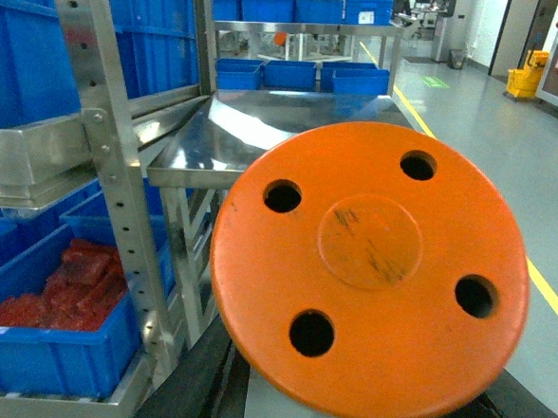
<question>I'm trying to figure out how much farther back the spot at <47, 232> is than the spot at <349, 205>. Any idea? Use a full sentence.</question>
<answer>In this image, the spot at <47, 232> is behind the spot at <349, 205> by roughly 46.2 in.</answer>
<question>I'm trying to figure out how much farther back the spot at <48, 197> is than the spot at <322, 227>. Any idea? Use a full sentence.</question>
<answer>In this image, the spot at <48, 197> is behind the spot at <322, 227> by roughly 17.2 in.</answer>
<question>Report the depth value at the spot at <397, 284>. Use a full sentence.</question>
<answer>In this image, the depth of the spot at <397, 284> is roughly 2.9 in.</answer>
